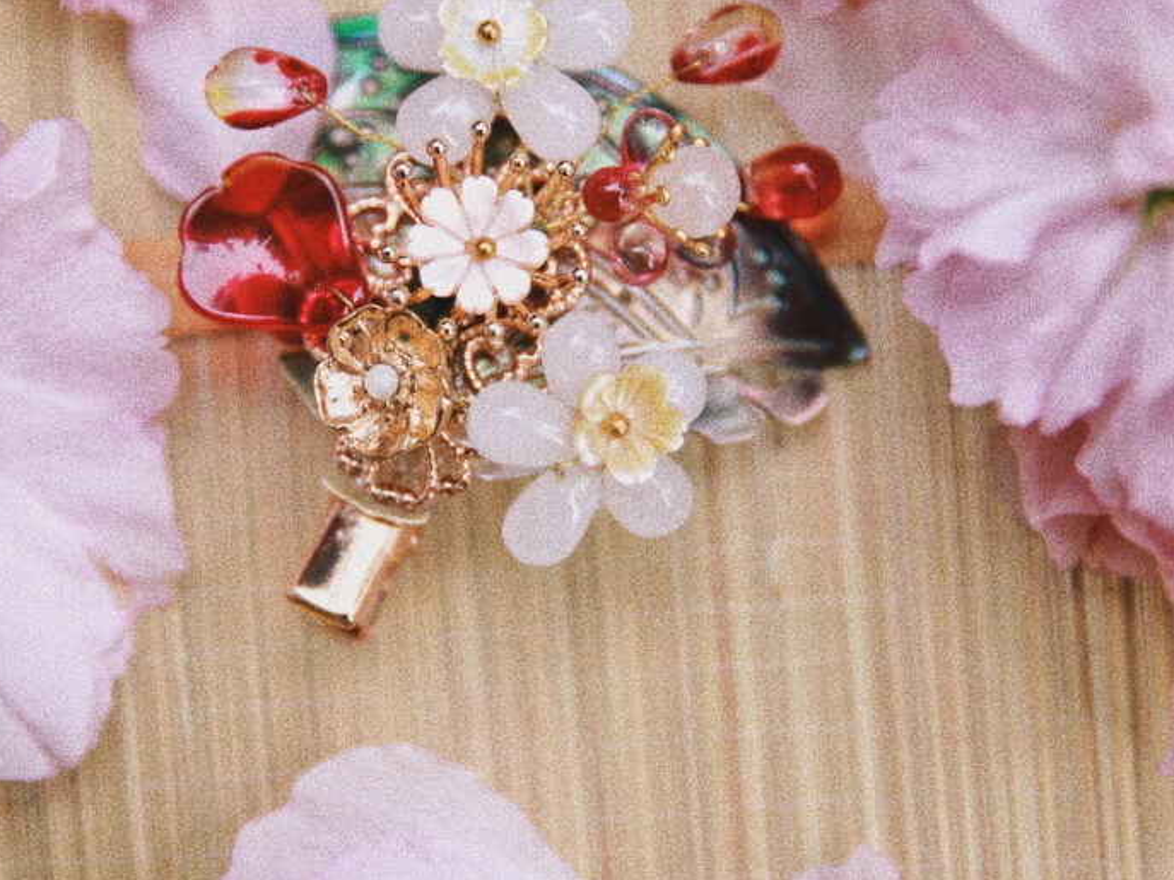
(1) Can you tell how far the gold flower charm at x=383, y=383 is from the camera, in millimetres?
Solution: 200 millimetres
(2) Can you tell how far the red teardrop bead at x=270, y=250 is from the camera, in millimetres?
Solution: 204 millimetres
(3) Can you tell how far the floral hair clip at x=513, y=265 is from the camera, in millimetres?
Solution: 200 millimetres
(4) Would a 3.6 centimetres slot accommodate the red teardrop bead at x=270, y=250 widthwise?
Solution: Yes
